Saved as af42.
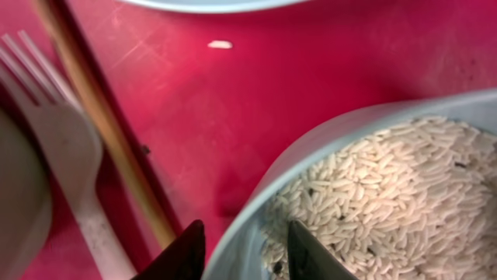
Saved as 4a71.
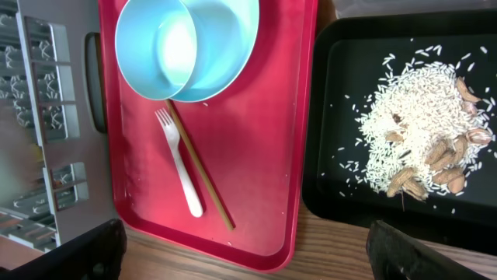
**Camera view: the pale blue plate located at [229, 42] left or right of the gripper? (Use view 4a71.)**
left

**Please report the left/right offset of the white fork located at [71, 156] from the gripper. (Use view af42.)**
left 0.07 metres

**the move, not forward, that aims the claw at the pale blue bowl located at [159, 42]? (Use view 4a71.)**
left 0.12 metres, up 0.05 metres

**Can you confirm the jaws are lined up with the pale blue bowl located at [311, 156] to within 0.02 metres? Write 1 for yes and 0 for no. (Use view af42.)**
0

